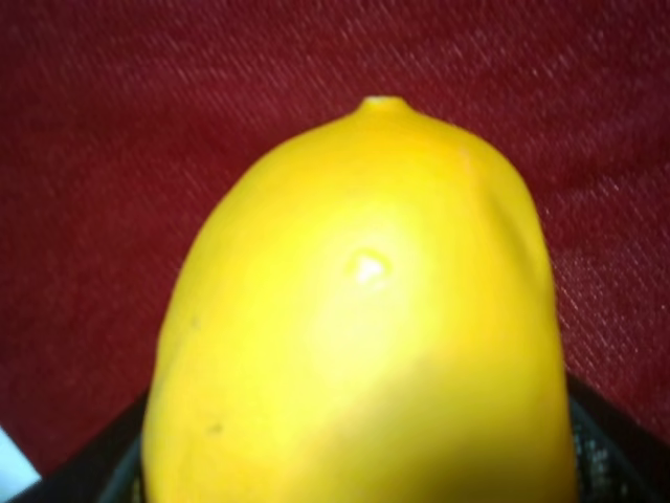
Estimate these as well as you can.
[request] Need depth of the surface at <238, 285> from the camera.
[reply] Approx. 7.9 centimetres
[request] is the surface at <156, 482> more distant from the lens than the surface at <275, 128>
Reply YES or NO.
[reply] NO
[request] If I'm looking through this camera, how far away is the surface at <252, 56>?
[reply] Approx. 17.3 centimetres
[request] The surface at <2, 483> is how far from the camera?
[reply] Approx. 19.4 centimetres
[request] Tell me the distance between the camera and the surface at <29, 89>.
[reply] Approx. 17.9 centimetres
